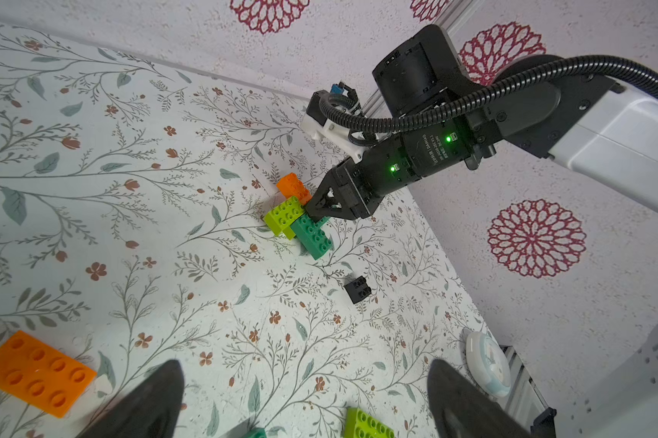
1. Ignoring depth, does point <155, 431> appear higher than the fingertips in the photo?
no
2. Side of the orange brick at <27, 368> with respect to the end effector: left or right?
left
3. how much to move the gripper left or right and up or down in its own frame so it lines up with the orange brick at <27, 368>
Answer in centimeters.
left 21.2cm and down 8.8cm
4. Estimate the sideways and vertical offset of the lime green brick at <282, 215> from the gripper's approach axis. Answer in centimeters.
left 3.9cm and down 6.6cm
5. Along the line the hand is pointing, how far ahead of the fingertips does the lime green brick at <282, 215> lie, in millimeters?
276mm
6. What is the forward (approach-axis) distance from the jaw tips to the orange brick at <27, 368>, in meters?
0.064m
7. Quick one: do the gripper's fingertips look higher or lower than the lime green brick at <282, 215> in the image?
lower
